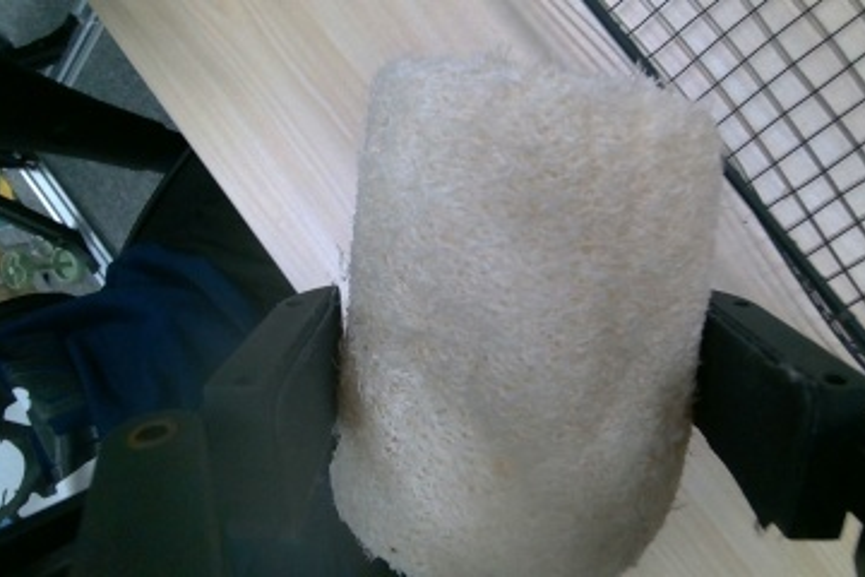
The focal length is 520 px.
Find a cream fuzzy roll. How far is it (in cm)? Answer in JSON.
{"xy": [539, 186], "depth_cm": 6.7}
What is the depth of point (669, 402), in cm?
8.1
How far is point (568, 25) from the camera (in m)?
0.228
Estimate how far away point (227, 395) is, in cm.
6.6
